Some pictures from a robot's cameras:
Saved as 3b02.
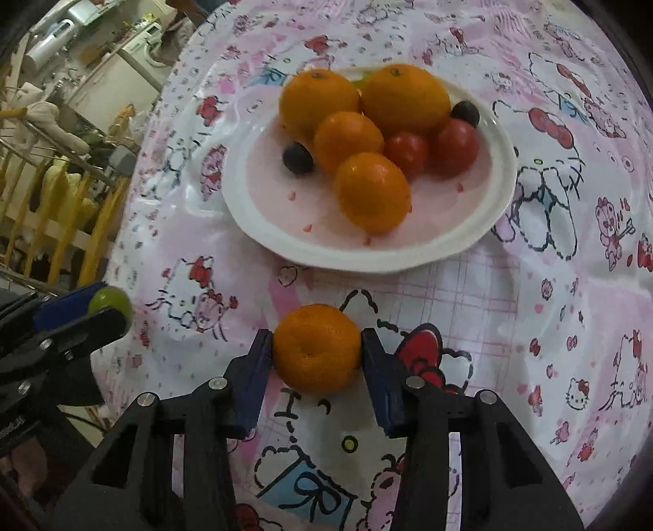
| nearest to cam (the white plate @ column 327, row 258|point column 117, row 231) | the white plate @ column 327, row 258 |
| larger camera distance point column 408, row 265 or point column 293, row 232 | point column 293, row 232 |
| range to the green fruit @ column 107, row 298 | 9.4 cm |
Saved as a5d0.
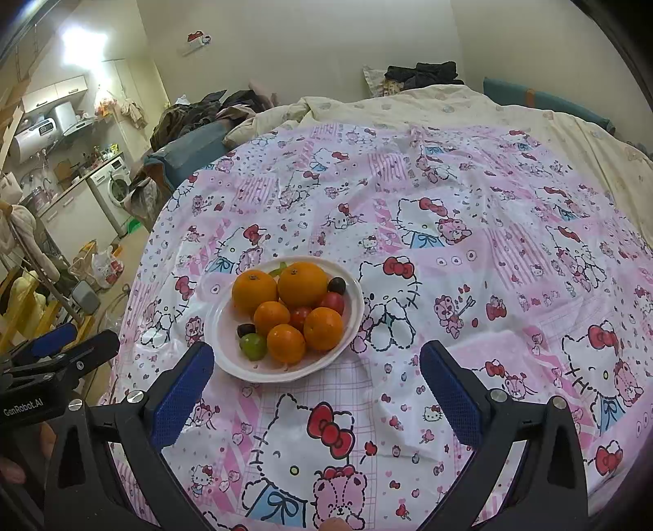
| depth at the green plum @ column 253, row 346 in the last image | 26.6 cm |
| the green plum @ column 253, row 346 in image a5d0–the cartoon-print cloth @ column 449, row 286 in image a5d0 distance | 23.8 cm |
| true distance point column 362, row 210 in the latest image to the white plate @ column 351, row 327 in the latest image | 24.4 cm |
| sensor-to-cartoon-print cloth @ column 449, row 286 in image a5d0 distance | 27.1 cm |
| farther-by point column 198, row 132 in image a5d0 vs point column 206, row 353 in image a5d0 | 53.6 cm |
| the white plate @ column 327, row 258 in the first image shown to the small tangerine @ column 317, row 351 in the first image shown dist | 4.2 cm |
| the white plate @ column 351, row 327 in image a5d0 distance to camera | 26.0 cm |
